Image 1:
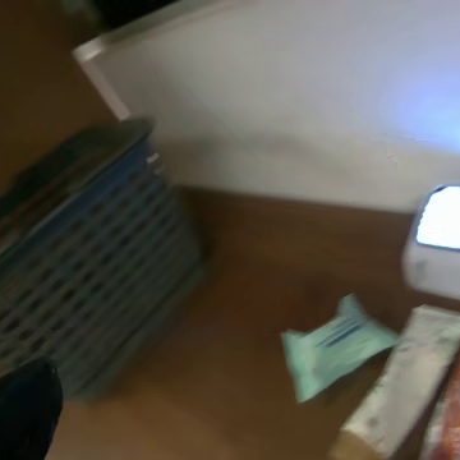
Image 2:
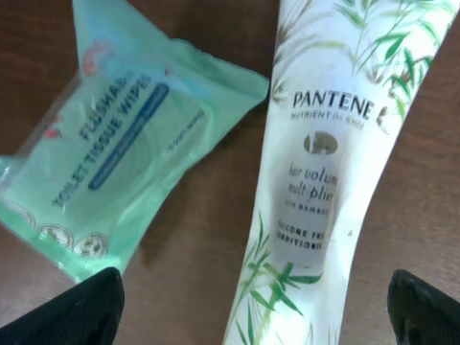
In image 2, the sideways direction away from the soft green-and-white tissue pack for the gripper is right.
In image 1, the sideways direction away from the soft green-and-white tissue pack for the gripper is left.
